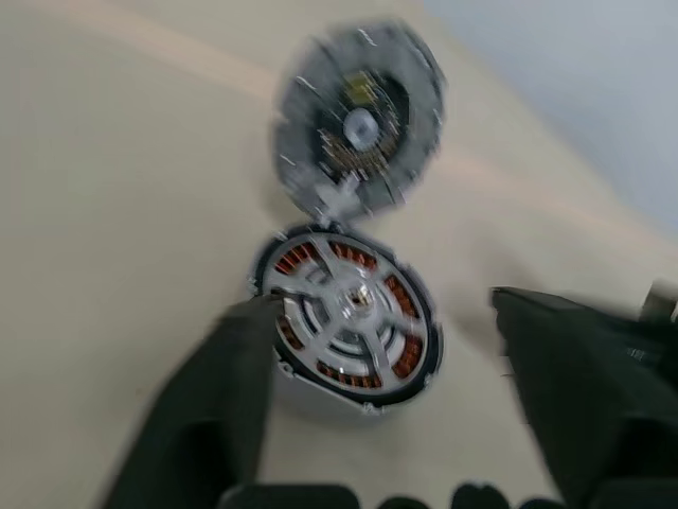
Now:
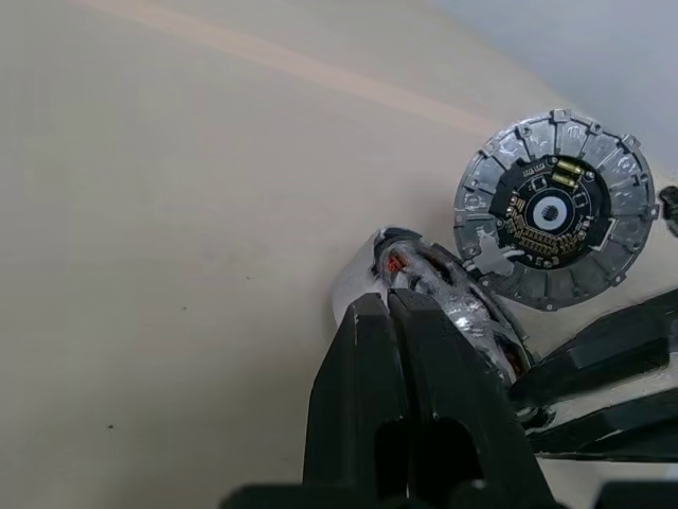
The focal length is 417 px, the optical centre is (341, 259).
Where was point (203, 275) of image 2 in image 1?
[127, 369]
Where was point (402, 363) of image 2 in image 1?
on the gripper
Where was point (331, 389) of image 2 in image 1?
on the gripper
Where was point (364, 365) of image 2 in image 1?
on the gripper
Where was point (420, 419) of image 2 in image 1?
on the gripper
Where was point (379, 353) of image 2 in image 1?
on the gripper
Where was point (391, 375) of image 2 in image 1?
on the gripper
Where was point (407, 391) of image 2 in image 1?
on the gripper
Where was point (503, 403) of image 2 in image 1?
on the gripper
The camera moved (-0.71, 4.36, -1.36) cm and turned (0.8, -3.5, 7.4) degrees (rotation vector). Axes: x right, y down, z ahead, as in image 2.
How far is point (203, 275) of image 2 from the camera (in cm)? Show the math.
In image 1: (127, 369)
Lens distortion: small
With the camera's turn undone = (127, 369) rotated by (-0.8, 3.5, -7.4) degrees = (173, 397)
Parallax in y = 397 - 275 = 122 px
Pixels from centre = 397 - 259 = 138 px
Depth = (focal length × move down - pixels from centre × move ahead) / parallax = (417 × 4.36 - 138 × (-1.36)) / 122 = (1818.12 - (-187.68)) / 122 = 2005.8 / 122 = 16.4 cm
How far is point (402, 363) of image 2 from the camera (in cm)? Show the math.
In image 1: it moves with the camera, so can't triangulate
Depth ≈ 7.1 cm
